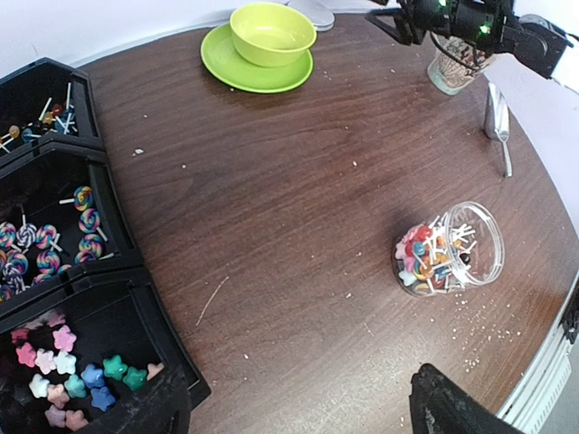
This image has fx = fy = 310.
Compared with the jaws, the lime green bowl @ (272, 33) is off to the left.
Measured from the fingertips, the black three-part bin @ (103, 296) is 7.7 inches away.
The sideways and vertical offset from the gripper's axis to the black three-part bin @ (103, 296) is 6.3 inches left and 2.0 inches down.
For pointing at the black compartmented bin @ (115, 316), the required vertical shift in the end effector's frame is down.
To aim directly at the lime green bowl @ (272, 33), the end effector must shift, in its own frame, up.
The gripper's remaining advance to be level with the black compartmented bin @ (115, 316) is 4.6 inches.
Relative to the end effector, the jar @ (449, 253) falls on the right.
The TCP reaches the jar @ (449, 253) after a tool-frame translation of 5.3 inches right, 1.5 inches down and 6.2 inches forward.
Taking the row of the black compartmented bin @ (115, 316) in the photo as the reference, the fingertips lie below it.
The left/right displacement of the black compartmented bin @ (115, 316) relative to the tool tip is 6.6 inches left.
